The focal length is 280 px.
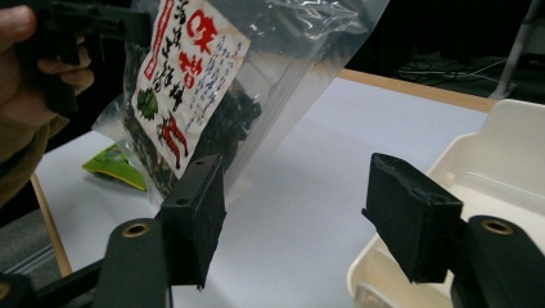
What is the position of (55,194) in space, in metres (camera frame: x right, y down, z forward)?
(-0.318, 0.060, 0.408)

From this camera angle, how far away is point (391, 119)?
412 millimetres

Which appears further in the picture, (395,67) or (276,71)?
(395,67)

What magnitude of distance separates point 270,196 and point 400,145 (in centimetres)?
18.5

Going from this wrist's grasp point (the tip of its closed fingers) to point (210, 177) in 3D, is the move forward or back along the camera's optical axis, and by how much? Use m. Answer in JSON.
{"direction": "back", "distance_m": 0.030}

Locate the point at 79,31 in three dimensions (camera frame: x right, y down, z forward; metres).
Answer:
(-0.154, -0.098, 0.221)

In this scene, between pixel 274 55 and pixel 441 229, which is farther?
pixel 274 55

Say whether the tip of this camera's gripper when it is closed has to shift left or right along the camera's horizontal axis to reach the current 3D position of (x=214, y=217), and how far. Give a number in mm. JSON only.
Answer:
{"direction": "left", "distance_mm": 26}

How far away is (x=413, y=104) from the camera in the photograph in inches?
17.02

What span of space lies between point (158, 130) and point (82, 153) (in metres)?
0.358

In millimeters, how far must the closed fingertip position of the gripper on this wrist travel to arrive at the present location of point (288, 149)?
288

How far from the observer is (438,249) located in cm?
7.0

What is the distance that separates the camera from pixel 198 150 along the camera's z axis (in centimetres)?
18.6

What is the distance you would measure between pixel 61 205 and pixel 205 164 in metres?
0.409

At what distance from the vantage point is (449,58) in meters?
1.905

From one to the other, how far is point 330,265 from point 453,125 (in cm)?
26.9

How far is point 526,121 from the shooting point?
24.9 centimetres

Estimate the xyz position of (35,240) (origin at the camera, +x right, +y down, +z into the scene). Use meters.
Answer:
(-1.078, 0.396, 1.264)

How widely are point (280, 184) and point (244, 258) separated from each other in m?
0.105

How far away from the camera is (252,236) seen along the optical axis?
0.297m

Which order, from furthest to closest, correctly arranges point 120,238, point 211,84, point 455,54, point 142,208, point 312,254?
point 455,54 → point 142,208 → point 312,254 → point 211,84 → point 120,238

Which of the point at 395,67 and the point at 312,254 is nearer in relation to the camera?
the point at 312,254

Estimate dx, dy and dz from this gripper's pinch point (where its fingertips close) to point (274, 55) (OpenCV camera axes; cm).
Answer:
(-0.8, -5.6, 2.8)

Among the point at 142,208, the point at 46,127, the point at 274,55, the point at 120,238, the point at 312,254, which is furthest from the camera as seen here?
the point at 142,208

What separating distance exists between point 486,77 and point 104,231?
6.701ft

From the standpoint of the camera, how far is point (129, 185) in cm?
39.5

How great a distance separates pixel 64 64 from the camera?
0.247m
